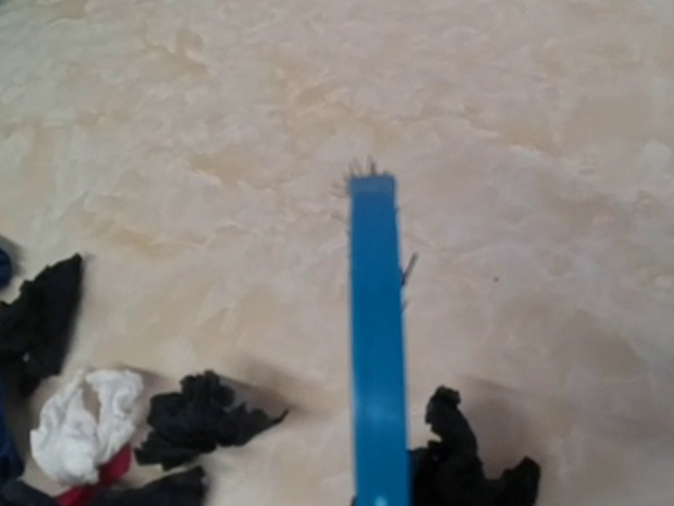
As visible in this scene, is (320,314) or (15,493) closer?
(15,493)

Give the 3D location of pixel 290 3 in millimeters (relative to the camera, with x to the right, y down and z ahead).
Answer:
(-27, -143, 428)

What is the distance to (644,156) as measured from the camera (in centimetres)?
31.4

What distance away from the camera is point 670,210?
0.971 feet

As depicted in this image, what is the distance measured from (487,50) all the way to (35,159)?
0.803 ft

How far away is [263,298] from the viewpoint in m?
0.314

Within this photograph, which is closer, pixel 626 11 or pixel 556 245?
pixel 556 245

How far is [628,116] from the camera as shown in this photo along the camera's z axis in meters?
0.329

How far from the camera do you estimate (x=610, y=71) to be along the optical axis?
347 mm

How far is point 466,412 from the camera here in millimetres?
267

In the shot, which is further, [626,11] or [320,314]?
[626,11]

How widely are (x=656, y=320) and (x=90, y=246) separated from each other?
249 mm

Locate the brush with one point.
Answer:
(379, 361)

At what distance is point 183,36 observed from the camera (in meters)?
0.431

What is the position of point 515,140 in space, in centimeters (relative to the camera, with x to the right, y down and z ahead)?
(8.0, -5.0, 33.4)

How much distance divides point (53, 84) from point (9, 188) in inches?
3.11

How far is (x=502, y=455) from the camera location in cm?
25.6

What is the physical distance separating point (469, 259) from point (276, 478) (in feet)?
0.373
